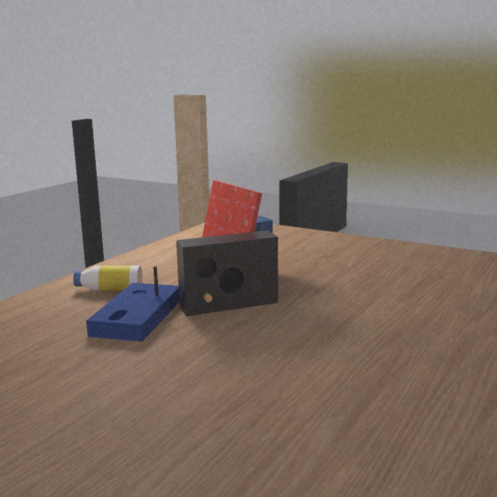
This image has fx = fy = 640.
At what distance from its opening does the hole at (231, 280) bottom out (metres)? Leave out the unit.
0.032

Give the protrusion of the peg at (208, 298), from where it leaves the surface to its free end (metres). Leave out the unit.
0.011

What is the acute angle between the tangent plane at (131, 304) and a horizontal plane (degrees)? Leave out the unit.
0

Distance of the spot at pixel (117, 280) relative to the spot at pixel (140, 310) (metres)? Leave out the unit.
0.163

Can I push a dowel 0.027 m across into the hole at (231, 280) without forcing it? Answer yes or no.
Yes.

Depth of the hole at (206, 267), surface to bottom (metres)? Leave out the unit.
0.020

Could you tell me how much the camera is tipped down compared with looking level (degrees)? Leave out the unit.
16

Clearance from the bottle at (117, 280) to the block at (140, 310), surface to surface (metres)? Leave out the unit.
0.009

